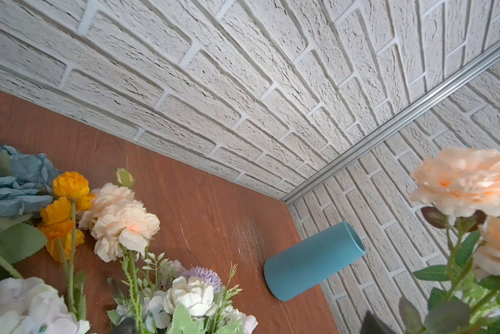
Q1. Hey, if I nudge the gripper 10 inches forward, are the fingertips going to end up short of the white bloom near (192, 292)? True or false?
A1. false

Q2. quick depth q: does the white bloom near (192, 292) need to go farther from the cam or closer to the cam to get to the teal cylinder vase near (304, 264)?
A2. farther

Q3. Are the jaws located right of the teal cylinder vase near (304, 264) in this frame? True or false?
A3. false

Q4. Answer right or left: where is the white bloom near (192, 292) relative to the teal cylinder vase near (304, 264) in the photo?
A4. left

